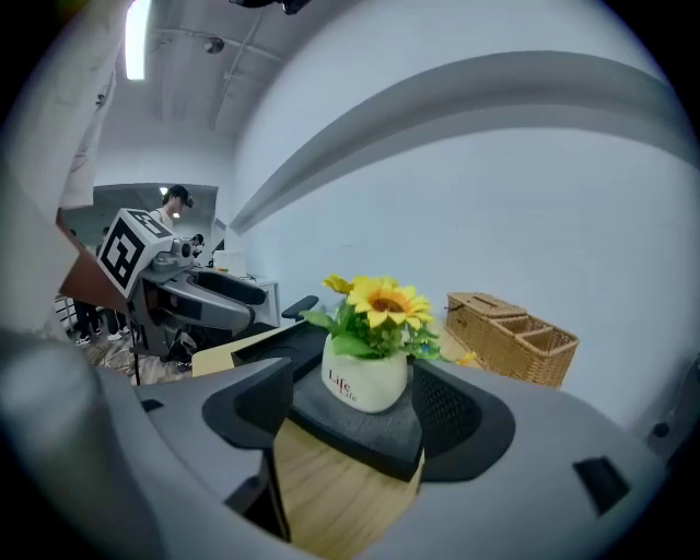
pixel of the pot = (366, 375)
